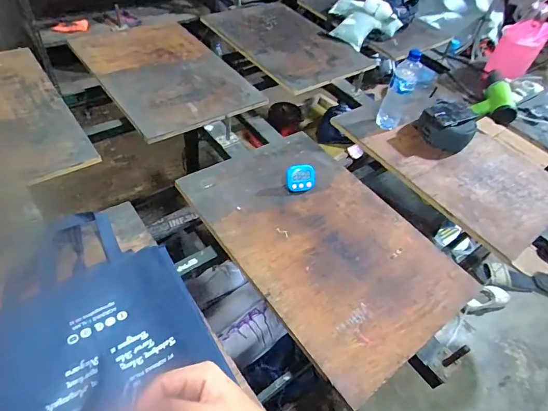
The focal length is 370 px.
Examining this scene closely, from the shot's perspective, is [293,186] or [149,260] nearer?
[149,260]

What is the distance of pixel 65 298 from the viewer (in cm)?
66.7

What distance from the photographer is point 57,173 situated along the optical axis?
0.89 metres

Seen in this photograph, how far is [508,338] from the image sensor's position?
1792 mm

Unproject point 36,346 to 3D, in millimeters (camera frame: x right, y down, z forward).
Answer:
(-383, 228, 597)

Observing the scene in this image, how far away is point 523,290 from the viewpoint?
196.0 cm

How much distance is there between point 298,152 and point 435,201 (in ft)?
1.27

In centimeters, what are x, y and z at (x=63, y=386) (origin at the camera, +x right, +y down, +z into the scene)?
(-31.7, 27.3, 55.7)

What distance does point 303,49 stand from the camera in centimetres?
135.5

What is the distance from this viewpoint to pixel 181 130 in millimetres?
1001

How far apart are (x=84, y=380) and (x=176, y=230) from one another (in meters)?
1.19

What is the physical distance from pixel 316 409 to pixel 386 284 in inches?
32.88

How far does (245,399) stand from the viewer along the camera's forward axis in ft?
1.10

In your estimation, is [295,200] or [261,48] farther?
[261,48]

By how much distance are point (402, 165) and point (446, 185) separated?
13.9 cm

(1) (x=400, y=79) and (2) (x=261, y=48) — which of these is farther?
(2) (x=261, y=48)

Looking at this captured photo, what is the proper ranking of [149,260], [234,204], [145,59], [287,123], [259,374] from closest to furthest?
[149,260] < [234,204] < [145,59] < [259,374] < [287,123]

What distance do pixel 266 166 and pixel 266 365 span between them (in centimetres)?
78.5

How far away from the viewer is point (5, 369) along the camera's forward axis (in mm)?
569

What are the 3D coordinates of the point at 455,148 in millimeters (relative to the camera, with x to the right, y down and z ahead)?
(507, -158, 1031)

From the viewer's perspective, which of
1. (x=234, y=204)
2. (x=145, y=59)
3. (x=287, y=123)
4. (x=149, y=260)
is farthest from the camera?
(x=287, y=123)

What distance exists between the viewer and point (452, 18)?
2382 millimetres

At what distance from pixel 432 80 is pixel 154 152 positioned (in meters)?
1.50
